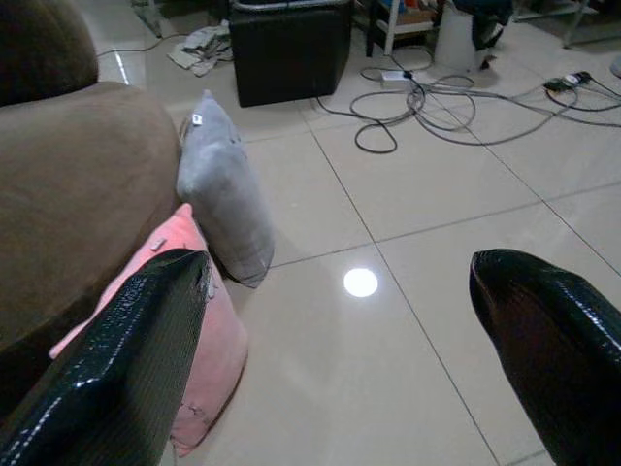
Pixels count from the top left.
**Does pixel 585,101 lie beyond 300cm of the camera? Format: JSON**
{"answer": false}

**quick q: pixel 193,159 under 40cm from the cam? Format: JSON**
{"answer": false}

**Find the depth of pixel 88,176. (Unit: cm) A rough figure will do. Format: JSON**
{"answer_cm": 63}

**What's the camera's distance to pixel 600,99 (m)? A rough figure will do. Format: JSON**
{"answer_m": 1.56}

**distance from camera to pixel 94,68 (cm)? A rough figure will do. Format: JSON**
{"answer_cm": 91}

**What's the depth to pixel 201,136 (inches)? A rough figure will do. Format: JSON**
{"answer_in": 29}

